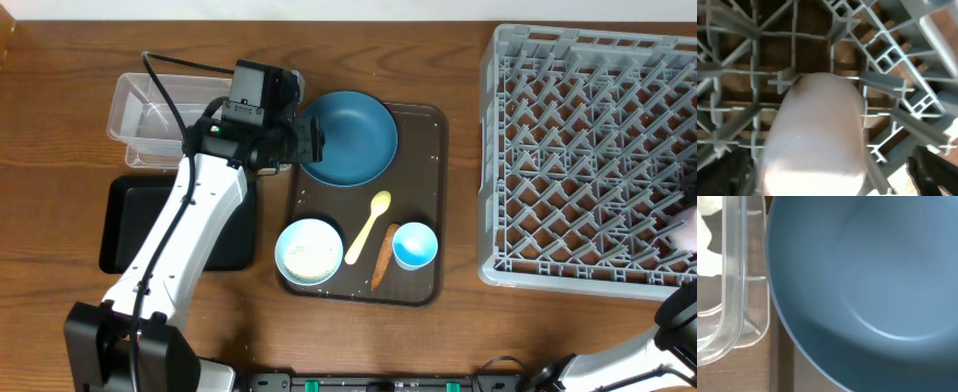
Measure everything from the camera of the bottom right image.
Distance from the point at (808,208) to the dark blue plate located at (912,255)? Tell me briefly.
Answer: It comes to 3.3 inches.
Let me check the distance from the point at (896,228) to the point at (878,357). Tell me briefly.
Answer: Close to 3.9 inches.
Tell me the distance from the camera to the point at (896,228). Tell me briefly.
Answer: The depth is 10.6 inches.
What is the depth value of the dark blue plate located at (912,255)? Tell me briefly.
Answer: I'd say 10.6 inches.
What is the distance between the camera and the point at (761,233)? Tell me briefly.
Answer: 10.3 inches or so.
Depth of the point at (808,208) from the viewer? Tell me briefly.
Answer: That's 9.8 inches.
I want to know how far the point at (718,305) is from the camera. Tell me briefly.
Answer: 10.2 inches.
